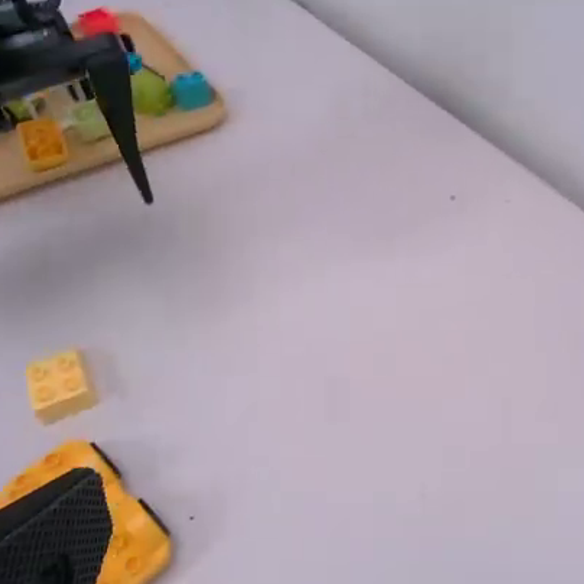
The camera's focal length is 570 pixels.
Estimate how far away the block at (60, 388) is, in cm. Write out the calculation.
Real size ≈ 4.0 cm
Edges: (49, 355), (69, 414)
Size in the image = √((69 − 49)² + (414 − 355)²) = 62 px
Depth = focal length × real size ÷ size in the image = 570 × 4.0 ÷ 62 = 36.8 cm
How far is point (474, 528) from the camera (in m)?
0.325
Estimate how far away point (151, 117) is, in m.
0.557
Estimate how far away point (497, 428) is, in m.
0.366
